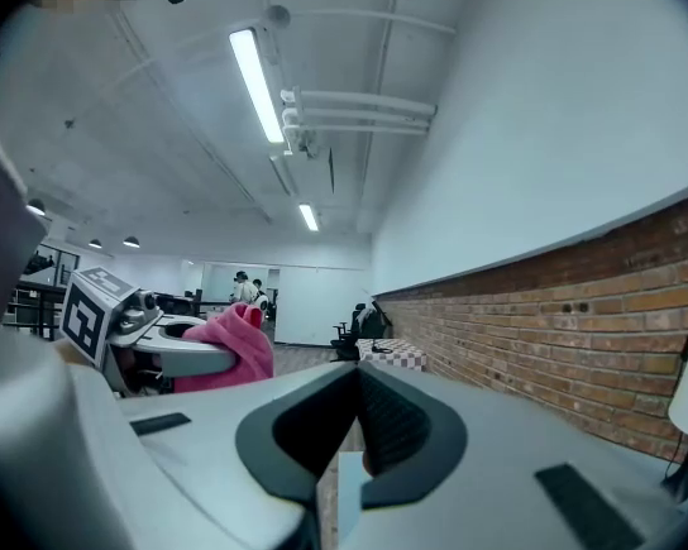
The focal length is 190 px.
What distance is pixel [417, 340] from the camera at, in centimeters? Round it. I'd estimate 189 centimetres.
what depth is pixel [227, 256] at
Measure in centimeters. Round it. About 498 centimetres.
how far away is pixel [374, 189] from the camera in this shot
Measure in centimeters. Round it. Roughly 295 centimetres from the viewpoint.
Please determine how far apart pixel [435, 221] and pixel [320, 290] are. Measure in centimeters. Round it. About 377 centimetres, straight-line.
camera distance: pixel [320, 290] less than pixel [435, 221]? no
